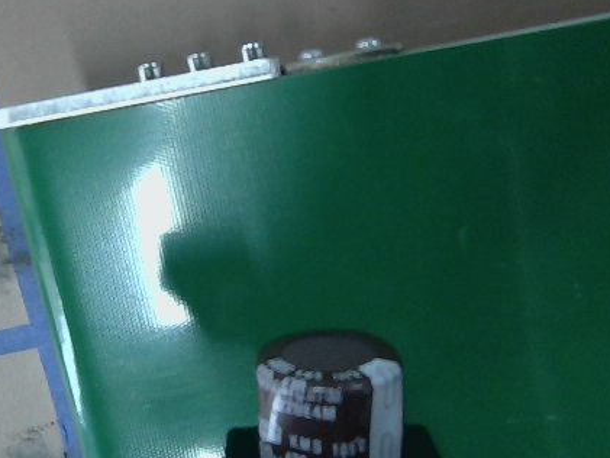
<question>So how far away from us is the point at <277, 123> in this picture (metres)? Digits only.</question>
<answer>0.181</answer>
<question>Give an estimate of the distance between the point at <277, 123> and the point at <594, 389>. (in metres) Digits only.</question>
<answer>0.118</answer>
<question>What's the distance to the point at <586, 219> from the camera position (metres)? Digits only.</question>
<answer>0.189</answer>
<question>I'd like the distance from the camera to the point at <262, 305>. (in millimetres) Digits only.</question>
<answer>190</answer>
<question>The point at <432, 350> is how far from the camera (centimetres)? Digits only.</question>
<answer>19.4</answer>
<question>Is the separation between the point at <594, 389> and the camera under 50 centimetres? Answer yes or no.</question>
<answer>yes</answer>
